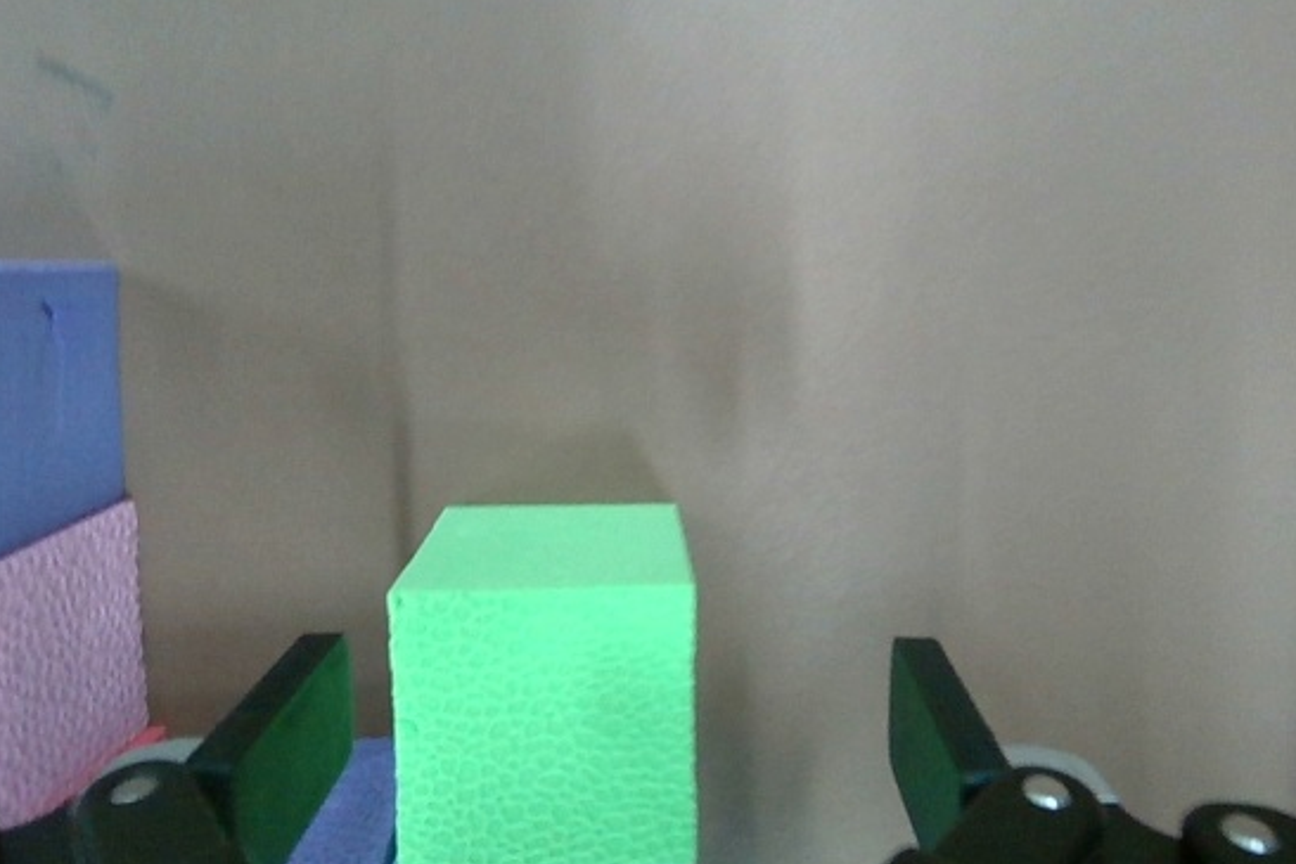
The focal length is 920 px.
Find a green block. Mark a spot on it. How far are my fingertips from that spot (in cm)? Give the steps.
Where the fingertips would meet: pixel (620, 690), depth ≈ 16.4 cm
Green block: pixel (541, 619), depth ≈ 16.6 cm
Ahead = object depth − fingertip depth = 16.6 − 16.4 = 0.2 cm
Right of the fingertips ≈ -1.4 cm
Down from the fingertips ≈ -1.2 cm
Total distance = √(ahead² + right² + down²) = √(0.2² + (-1.4)² + (-1.2)²) = 1.9 cm
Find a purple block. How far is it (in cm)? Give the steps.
Position in the image: (15, 339)
Edge pixels: (18, 263), (18, 547)
Span in pixels = 547 − 263 = 284 px
Actual span ≈ 6.0 cm
Depth = focal length × actual span ÷ span in pixels = 920 × 6.0 ÷ 284 = 19.4 cm
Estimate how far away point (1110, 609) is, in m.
0.245
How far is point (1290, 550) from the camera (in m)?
0.247
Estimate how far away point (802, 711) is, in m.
0.243
